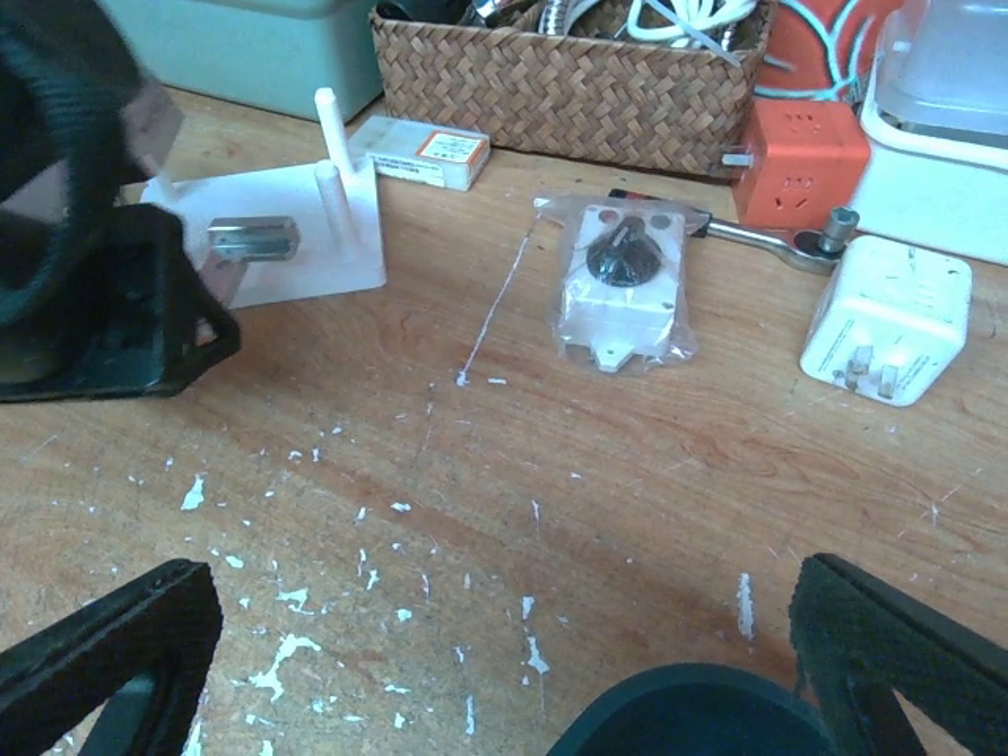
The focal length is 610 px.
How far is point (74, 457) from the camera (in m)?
0.306
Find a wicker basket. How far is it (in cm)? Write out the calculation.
Pixel: (600, 101)
Edge pixels: (385, 88), (752, 88)
Apparent size = 752 - 385 = 367 px
Actual size ≈ 25.2 cm
Depth = focal length · actual size / apparent size = 610 · 25.2 / 367 = 41.9 cm
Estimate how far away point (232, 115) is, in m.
0.505
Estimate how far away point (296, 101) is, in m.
0.473
